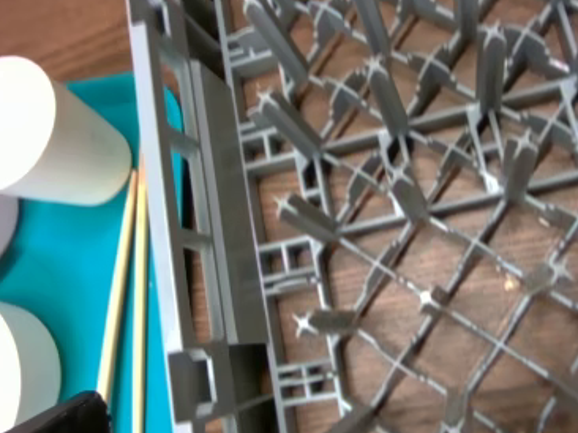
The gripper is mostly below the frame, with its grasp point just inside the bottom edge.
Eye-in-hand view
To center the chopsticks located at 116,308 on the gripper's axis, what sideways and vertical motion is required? 15.3 centimeters to the left / 10.9 centimeters down
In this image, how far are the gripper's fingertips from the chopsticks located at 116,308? 27.7 centimeters
